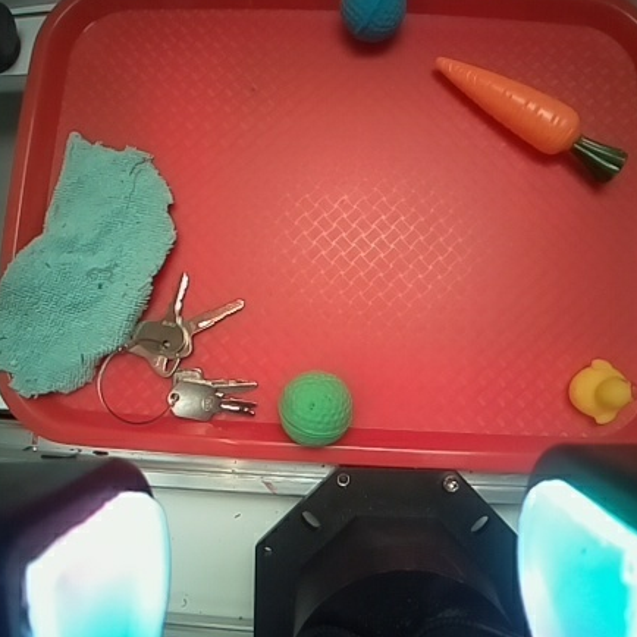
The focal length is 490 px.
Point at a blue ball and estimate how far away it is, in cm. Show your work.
Pixel: (373, 5)
Edge pixels: (341, 5), (405, 5)
Apparent size = 405 - 341 = 64 px
Real size: about 4.2 cm
Depth = focal length * real size / apparent size = 490 * 4.2 / 64 = 32.2 cm
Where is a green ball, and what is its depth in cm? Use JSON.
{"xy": [316, 407], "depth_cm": 26.9}
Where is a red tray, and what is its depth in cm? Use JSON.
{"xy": [348, 237], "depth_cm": 30.6}
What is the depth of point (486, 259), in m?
0.30
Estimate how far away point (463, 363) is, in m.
0.30
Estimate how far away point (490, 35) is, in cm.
31.7
